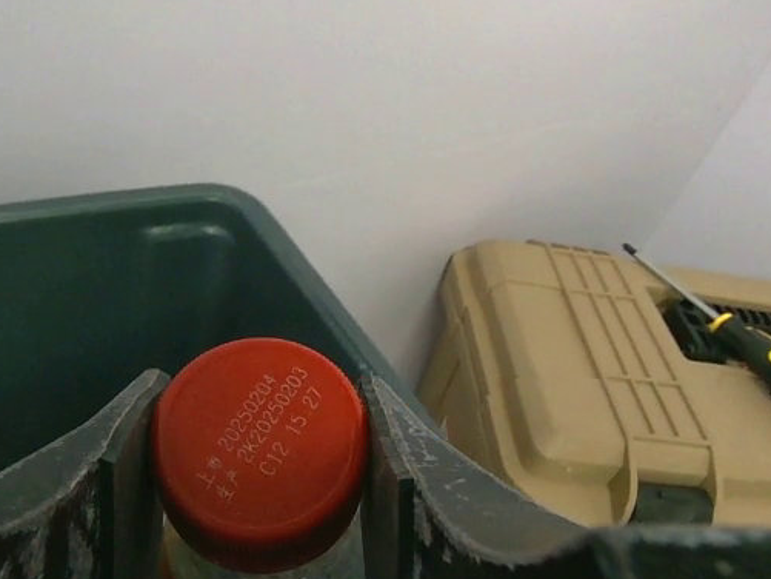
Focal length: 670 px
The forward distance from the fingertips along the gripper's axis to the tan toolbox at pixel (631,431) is 11 cm.
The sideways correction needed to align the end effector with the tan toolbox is 21 cm to the right.
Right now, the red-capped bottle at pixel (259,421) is 4 cm from the gripper tips.
